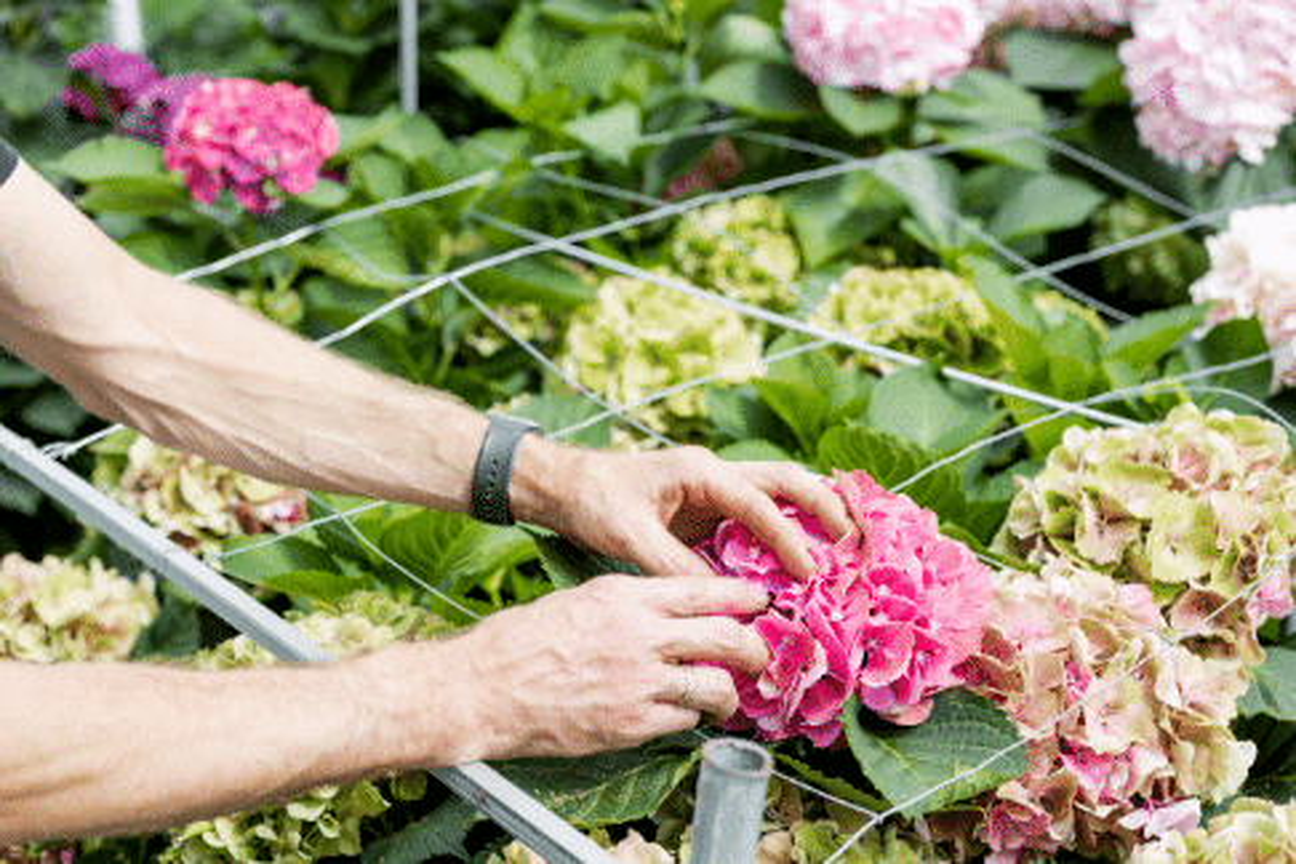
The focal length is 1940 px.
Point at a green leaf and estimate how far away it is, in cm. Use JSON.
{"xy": [606, 780], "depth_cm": 99.6}
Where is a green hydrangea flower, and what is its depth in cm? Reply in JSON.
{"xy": [196, 497], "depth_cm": 135.9}
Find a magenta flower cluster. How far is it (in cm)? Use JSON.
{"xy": [857, 617], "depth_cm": 99.0}
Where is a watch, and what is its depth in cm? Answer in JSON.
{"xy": [497, 468], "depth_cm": 108.5}
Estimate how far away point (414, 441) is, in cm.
111.0
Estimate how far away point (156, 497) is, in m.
1.371
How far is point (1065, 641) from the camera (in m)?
1.056
